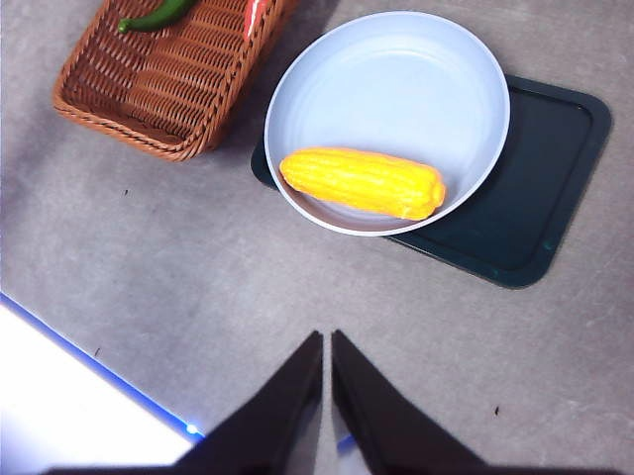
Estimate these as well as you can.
I'm trying to tell which is farther from the camera, the surface at (281, 136) or the surface at (602, 387).
The surface at (281, 136), it's more distant.
Could you check if the surface at (209, 170) is closer to the camera than 0.7 metres? Answer yes or no.
Yes.
How far is the surface at (328, 113) from me, looking through this camera? No need to be exact.
0.41 metres, roughly.
Give an estimate of the distance between the surface at (221, 233) and the surface at (328, 282). No need to be exact.
~0.11 metres
I want to know how far the surface at (180, 344) is from the camera. No need to be exact.
The depth is 0.39 metres.
Camera distance of the surface at (221, 233)? No need to be exact.
Roughly 0.41 metres from the viewpoint.
